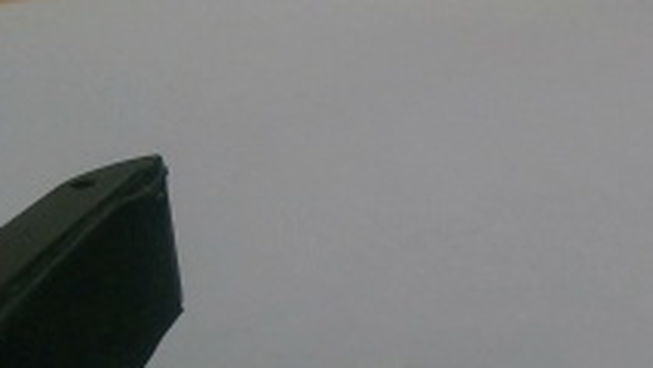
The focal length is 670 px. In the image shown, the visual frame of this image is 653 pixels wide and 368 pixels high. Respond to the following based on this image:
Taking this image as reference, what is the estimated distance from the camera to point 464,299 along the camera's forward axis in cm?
20.2

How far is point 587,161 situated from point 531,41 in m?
0.109

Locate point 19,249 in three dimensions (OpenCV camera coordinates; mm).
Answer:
(-30, 7, 73)

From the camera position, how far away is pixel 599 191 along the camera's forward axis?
0.776 feet

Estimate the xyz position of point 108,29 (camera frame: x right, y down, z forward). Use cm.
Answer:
(-11.1, -8.1, 36.8)

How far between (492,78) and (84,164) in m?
0.179

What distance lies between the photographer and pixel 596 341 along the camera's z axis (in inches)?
7.24

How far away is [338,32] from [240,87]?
0.072 meters

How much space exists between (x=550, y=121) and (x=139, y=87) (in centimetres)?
18.5

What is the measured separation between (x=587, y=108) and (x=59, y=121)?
22.6 cm

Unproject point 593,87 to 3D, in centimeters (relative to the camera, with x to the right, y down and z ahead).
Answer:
(12.5, -4.5, 29.7)

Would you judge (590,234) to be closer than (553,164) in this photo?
Yes

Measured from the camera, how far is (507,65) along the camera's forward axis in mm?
318

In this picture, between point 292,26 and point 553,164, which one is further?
point 292,26

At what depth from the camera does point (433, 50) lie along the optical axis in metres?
0.335

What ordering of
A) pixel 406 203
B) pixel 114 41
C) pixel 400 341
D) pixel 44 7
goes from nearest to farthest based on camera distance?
pixel 400 341 → pixel 406 203 → pixel 114 41 → pixel 44 7

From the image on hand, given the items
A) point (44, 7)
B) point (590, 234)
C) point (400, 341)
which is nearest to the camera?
point (400, 341)

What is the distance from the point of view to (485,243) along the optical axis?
22.1 centimetres

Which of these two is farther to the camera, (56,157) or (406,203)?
(56,157)

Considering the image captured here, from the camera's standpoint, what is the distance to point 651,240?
0.702 ft

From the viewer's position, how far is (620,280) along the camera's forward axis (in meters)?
0.201

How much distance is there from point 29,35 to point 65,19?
21 mm

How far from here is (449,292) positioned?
0.672 feet
